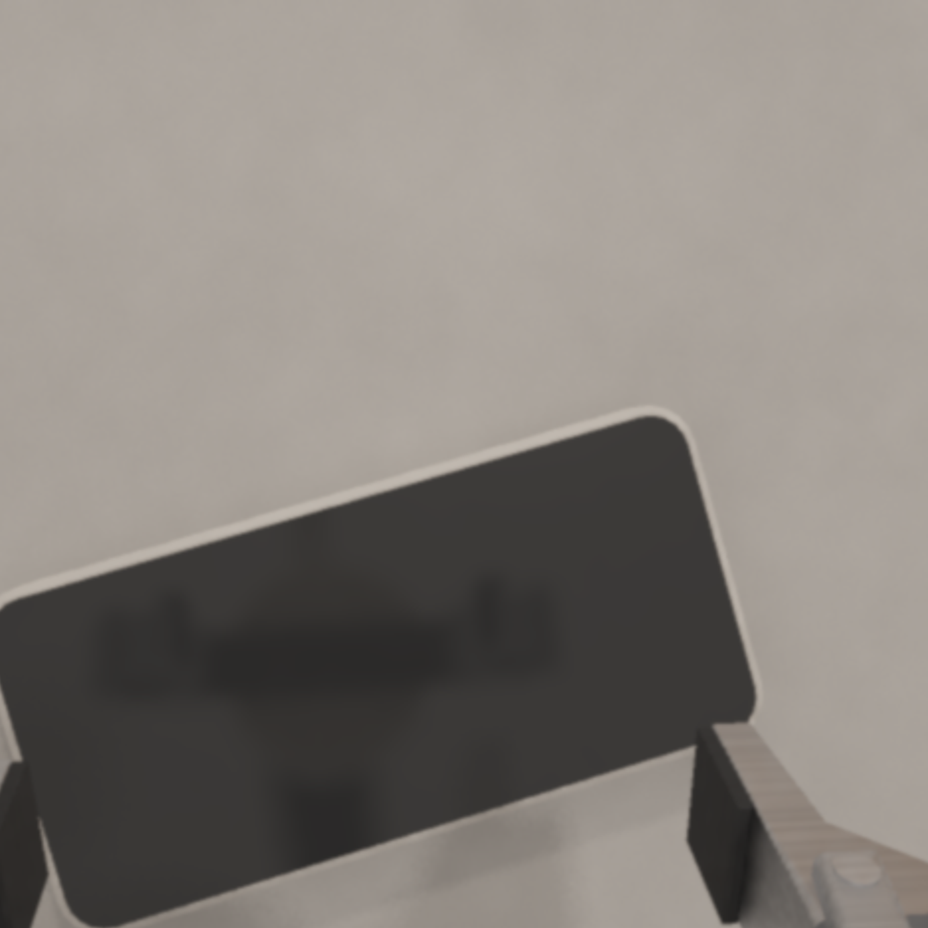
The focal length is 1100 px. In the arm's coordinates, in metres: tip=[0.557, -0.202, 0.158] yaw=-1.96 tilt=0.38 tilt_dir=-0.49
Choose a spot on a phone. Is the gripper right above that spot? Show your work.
Phone: at (371, 667)
Spot straight below the gripper: (347, 673)
Offset right in the picture ≈ 0.005 m
Offset up in the picture ≈ 0.001 m
Picture right, in the arm's axes = (cos(yaw), sin(yaw)) = (cos(-1.96), sin(-1.96)) = (-0.379, -0.925)
Picture up, in the arm's axes = (-sin(yaw), cos(yaw)) = (0.925, -0.379)
Move = offset right * picture right + offset up * picture up = 0.005 * (-0.379, -0.925) + 0.001 * (0.925, -0.379) = (-0.001, -0.005) m
Goal = tip + move = (0.557, -0.202) + (-0.001, -0.005) = (0.556, -0.207) m
Length of the move = sqrt((-0.001)^2 + (-0.005)^2) = 0.005 m
Lined up (within 0.02 m)? 0.005 < 0.02, so yes
